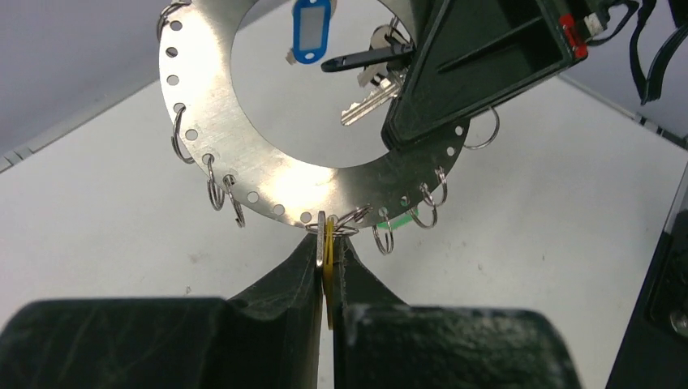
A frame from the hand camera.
Of the spot at pixel column 206, row 198 and the yellow key at column 327, row 239, the more distant from the viewpoint is the spot at pixel column 206, row 198.
The vector from the spot at pixel column 642, row 241 to the yellow key at column 327, row 239 has a length of 544 mm.
Between the spot at pixel column 245, row 32 and the spot at pixel column 565, row 55, the greater distance from the camera belongs to the spot at pixel column 245, row 32.
